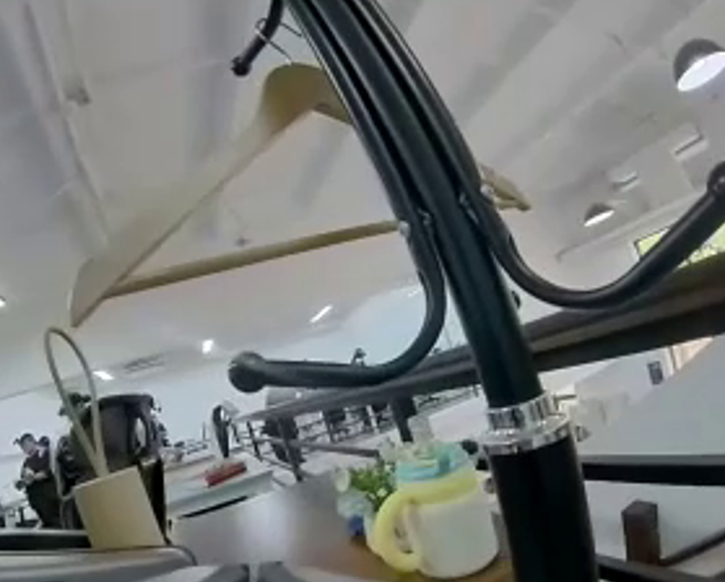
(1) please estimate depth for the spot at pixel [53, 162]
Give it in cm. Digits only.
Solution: 268.3
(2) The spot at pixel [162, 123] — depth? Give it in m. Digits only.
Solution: 3.087
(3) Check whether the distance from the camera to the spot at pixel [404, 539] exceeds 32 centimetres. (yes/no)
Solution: yes
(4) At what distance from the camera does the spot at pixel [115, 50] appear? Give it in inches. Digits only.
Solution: 89.1
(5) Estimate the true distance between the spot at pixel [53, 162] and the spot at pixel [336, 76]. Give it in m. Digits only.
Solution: 3.645
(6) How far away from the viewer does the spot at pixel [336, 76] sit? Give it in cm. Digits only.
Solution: 25.1
